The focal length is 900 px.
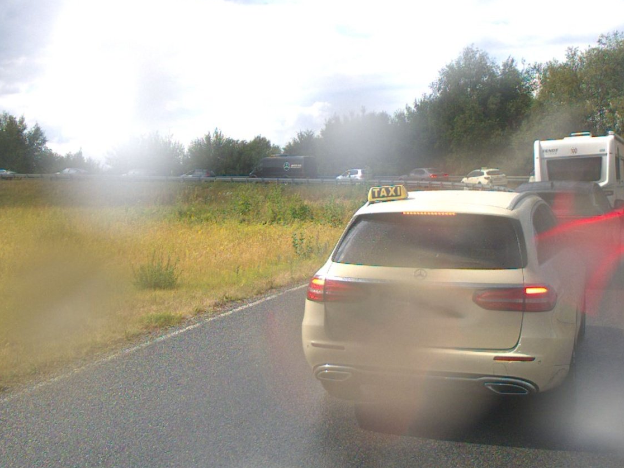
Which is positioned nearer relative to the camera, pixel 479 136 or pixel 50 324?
pixel 50 324

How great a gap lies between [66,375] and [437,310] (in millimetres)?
3416

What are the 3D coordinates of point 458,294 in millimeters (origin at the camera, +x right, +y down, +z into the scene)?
(906, 359, 5597)

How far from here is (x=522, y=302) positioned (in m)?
5.45

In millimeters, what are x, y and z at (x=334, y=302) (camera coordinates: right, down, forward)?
(142, 422, 5873)

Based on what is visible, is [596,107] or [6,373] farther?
[596,107]

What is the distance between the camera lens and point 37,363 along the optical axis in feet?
26.7

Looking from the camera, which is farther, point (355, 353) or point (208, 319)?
point (208, 319)

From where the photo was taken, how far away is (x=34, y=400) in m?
6.64

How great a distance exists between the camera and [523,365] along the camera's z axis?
5442 mm

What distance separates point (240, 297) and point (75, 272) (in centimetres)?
446

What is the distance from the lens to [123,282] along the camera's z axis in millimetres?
15191

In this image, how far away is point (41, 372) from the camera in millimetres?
7691

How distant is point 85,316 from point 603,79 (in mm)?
67601

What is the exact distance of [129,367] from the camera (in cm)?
789

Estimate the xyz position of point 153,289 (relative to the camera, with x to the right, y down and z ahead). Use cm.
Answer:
(-249, 84, 1420)

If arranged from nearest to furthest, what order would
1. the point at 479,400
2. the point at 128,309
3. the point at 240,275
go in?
1. the point at 479,400
2. the point at 128,309
3. the point at 240,275

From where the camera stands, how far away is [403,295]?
5.66 metres

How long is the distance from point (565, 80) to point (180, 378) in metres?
70.8

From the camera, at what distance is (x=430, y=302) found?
18.5ft

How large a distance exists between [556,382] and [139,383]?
3.37 meters

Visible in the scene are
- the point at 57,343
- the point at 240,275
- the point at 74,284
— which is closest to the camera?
the point at 57,343

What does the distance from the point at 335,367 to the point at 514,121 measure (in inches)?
2963
